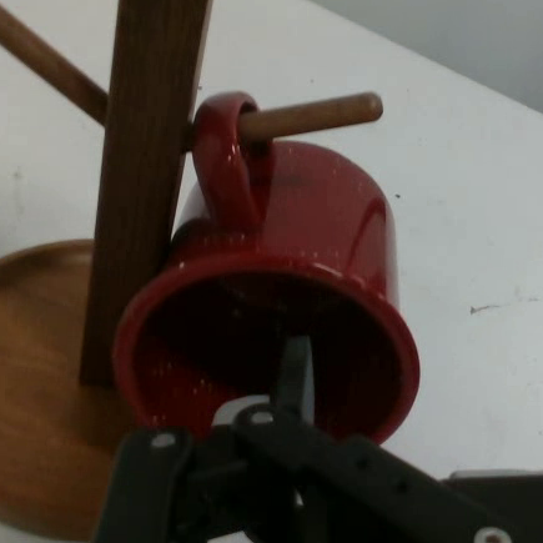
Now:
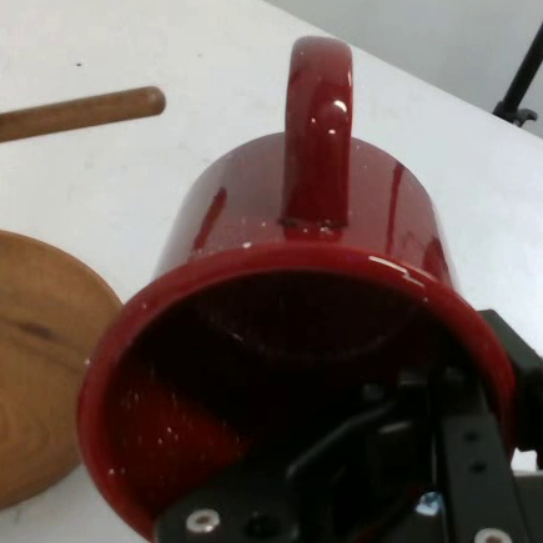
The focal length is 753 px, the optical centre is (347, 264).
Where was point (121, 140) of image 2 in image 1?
hidden
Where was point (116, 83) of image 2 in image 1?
hidden
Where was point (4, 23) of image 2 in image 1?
hidden
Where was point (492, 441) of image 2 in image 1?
on the gripper
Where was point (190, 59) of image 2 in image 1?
[302, 83]
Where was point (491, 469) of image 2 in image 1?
on the gripper
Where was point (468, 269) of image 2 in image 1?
out of view
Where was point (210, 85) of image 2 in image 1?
hidden
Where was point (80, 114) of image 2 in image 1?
[297, 120]
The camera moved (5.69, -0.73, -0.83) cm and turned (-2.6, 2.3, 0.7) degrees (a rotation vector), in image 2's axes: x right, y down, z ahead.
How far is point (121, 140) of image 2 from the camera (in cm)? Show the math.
Match in image 1: hidden, so can't triangulate
Depth ≈ 46.5 cm
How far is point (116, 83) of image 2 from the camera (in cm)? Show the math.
Match in image 1: hidden, so can't triangulate
Depth ≈ 50.4 cm
